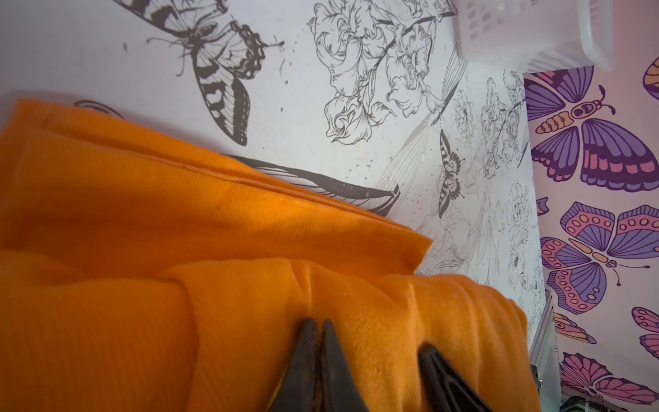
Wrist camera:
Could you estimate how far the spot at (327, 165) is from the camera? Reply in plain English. The distance between the lens and the spot at (327, 165) is 15.6 cm.
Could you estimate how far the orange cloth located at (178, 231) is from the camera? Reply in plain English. The distance between the lens and the orange cloth located at (178, 231) is 10.0 cm.
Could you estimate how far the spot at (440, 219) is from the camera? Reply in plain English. The distance between the lens and the spot at (440, 219) is 24.9 cm.
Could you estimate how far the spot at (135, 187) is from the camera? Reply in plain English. The distance between the lens and the spot at (135, 187) is 8.7 cm.
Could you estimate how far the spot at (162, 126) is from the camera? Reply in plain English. The distance between the lens and the spot at (162, 126) is 10.1 cm.
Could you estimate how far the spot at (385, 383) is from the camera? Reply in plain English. The distance between the lens and the spot at (385, 383) is 9.0 cm.
